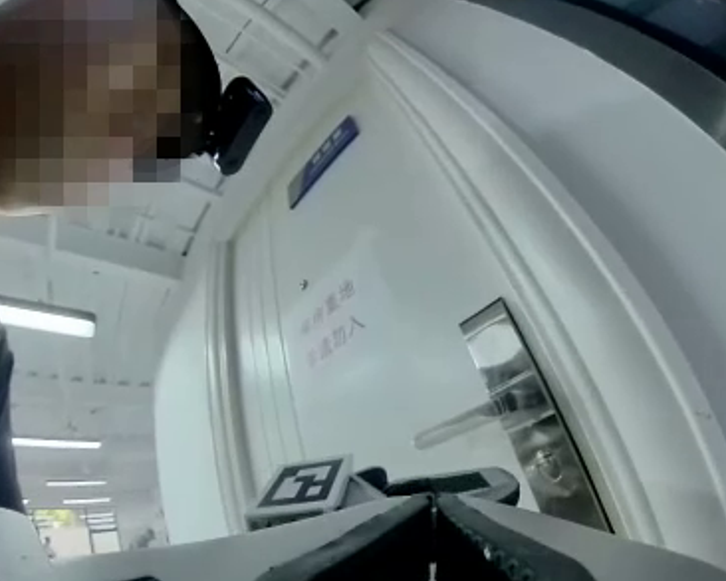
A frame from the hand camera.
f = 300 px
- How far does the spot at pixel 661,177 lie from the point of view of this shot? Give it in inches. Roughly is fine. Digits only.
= 9
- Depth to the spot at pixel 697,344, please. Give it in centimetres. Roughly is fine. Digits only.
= 16
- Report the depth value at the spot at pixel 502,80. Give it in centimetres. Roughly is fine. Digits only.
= 42
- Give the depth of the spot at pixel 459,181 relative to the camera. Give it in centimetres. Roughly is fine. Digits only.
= 42
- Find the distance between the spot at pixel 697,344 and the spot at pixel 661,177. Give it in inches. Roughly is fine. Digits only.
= 7
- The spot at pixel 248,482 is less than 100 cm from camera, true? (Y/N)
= Y
